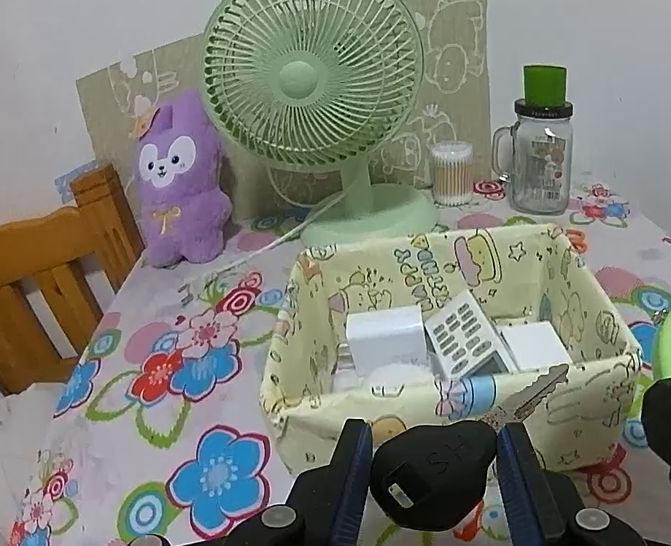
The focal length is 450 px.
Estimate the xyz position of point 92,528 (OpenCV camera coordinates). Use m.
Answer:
(-0.201, 0.185, 0.271)

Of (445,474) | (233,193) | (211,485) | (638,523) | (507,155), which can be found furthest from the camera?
(233,193)

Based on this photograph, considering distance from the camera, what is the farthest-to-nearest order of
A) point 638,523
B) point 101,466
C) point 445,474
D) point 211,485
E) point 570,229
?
1. point 570,229
2. point 101,466
3. point 211,485
4. point 638,523
5. point 445,474

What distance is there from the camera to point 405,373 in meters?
0.315

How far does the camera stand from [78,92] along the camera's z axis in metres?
0.567

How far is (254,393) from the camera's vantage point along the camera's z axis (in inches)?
14.32

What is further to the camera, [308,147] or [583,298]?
[308,147]

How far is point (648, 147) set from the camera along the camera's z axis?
617 millimetres

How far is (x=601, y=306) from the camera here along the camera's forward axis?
225 mm

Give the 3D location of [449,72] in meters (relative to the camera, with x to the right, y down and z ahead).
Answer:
(0.148, -0.288, 0.579)

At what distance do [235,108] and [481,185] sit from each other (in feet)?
1.267

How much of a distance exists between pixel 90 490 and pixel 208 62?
15.56 inches

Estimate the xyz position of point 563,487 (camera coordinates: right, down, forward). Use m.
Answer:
(0.044, 0.043, 0.074)

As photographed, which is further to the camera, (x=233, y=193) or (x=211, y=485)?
(x=233, y=193)

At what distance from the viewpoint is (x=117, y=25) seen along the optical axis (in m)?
0.523

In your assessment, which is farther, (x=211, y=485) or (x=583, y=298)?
(x=211, y=485)

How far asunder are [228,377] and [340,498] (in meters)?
0.326

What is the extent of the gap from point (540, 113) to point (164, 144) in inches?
18.62

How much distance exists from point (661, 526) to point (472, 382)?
0.527 ft

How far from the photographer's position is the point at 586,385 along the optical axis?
7.39 inches

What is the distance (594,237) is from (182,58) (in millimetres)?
592

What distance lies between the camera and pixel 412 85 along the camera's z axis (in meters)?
0.392

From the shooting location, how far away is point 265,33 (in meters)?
0.363
